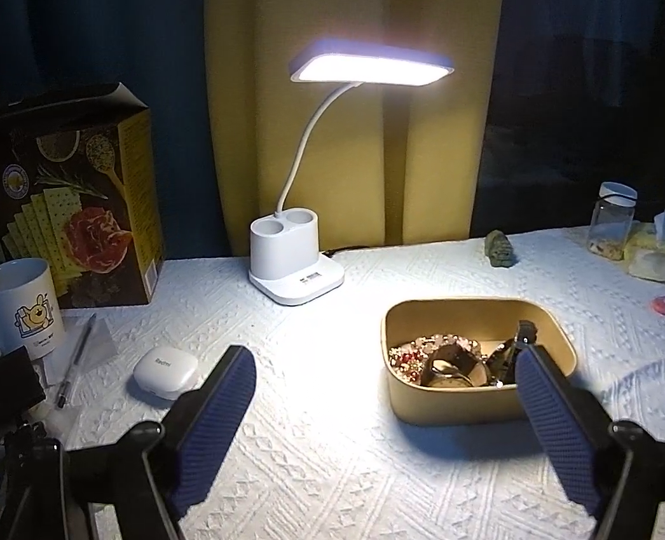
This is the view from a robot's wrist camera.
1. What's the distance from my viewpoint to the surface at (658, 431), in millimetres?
about 244 millimetres
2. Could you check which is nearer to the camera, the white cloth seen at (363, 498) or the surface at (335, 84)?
the white cloth seen at (363, 498)
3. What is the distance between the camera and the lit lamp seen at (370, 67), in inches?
about 10 inches
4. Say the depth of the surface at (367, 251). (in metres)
about 0.56 metres
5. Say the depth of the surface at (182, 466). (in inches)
about 3 inches
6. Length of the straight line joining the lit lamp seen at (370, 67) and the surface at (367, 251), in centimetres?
about 32 centimetres
